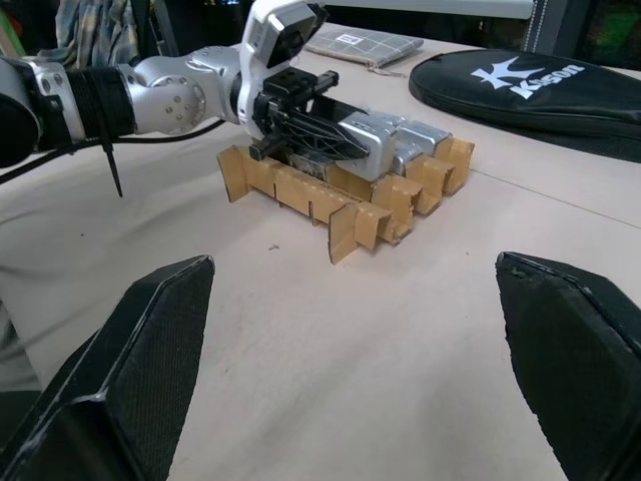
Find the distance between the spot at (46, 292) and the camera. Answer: 0.308 m
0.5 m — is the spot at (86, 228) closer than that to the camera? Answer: Yes
